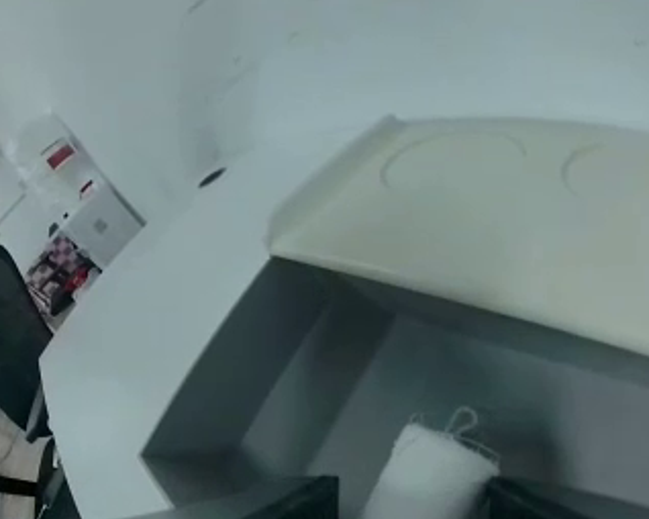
Next, the distance between point (213, 305) and point (213, 346). [centimeters] A rough figure will do. Answer in JSON. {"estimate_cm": 14}
the camera and the box at pixel (272, 364) more than 30 cm apart? Answer in JSON. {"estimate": false}
Which of point (498, 178) and point (213, 305) is at the front, depth-wise? Answer in JSON. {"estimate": "point (498, 178)"}
Does point (578, 66) appear deeper in the image than point (592, 399)? Answer in JSON. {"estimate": true}
